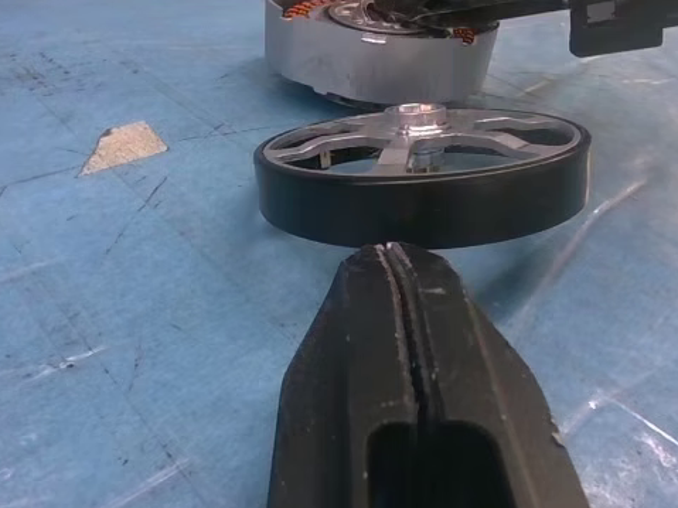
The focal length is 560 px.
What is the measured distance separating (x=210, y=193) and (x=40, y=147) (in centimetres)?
6.2

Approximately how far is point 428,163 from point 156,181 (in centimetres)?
8.2

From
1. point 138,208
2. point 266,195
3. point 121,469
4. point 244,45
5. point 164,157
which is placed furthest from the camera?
point 244,45

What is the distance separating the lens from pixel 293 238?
14.9cm

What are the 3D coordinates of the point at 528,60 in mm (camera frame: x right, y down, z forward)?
(96, -99, 285)

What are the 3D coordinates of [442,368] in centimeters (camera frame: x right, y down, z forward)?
(1.2, 1.3, 6.5)

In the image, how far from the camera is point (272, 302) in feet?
0.423

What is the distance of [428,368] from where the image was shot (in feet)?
0.217

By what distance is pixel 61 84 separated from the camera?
0.217m

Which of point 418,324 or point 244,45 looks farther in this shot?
point 244,45

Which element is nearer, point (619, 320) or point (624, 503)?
point (624, 503)

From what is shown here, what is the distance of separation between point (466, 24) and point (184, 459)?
0.168 m

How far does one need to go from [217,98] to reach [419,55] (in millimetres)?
80

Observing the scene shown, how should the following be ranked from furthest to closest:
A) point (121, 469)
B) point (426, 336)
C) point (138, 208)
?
point (138, 208)
point (121, 469)
point (426, 336)

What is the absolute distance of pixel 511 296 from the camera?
0.139 m

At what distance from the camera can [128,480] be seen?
0.305 ft

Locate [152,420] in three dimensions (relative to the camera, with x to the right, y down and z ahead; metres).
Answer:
(-0.034, 0.030, 0.102)

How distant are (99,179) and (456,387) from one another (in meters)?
0.137

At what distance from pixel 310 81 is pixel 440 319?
15.5 cm

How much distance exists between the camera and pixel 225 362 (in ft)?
0.374

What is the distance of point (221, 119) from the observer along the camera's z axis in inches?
8.00

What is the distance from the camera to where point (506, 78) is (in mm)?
262
